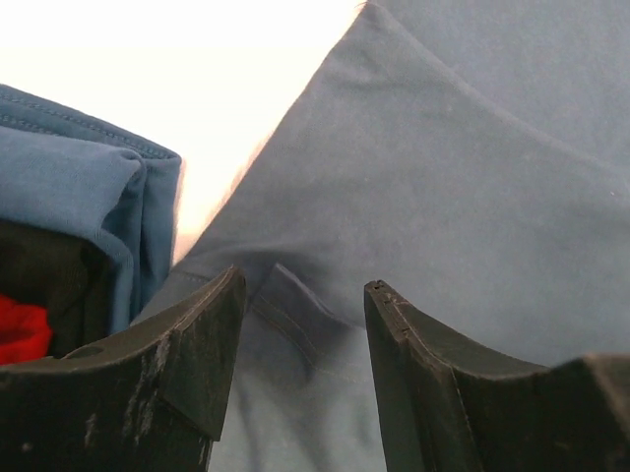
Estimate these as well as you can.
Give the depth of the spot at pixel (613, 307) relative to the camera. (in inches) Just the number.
8.6
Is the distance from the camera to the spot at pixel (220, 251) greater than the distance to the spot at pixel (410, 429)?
yes
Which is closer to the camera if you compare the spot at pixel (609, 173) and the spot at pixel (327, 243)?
spot at pixel (327, 243)
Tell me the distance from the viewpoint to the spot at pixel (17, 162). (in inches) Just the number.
4.4
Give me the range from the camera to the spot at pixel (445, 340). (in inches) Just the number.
3.4
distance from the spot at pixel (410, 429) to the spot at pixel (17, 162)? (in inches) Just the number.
5.0
